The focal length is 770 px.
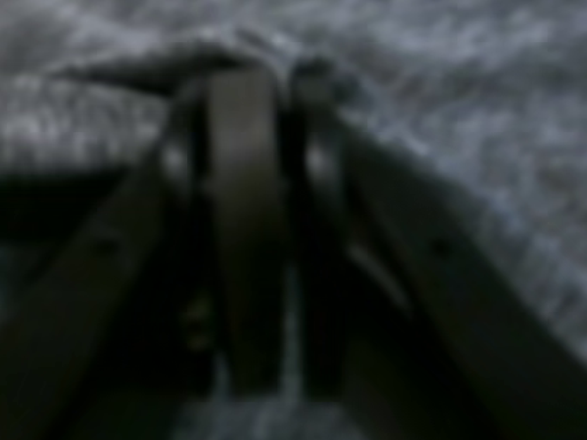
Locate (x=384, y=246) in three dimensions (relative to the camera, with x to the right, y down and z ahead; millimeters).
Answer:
(10, 3, 84)

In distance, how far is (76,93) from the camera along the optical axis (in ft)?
0.410

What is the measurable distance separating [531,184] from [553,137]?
1.2cm

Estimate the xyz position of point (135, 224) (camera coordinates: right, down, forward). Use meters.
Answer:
(-0.018, 0.000, 0.086)

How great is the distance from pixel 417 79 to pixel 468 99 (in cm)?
1.1

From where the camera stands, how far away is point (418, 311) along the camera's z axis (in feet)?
0.247

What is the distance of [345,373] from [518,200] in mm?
70

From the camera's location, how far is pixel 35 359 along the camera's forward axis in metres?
0.067

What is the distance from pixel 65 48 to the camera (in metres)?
0.139

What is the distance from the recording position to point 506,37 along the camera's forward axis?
16.0 cm

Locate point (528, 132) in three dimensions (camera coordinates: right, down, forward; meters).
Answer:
(0.048, -0.018, 0.157)

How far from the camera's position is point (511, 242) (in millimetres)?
144

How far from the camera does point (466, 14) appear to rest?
15.9 cm

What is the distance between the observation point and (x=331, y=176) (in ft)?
0.308

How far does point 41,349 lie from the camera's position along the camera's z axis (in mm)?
68

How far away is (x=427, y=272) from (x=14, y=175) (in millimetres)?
74
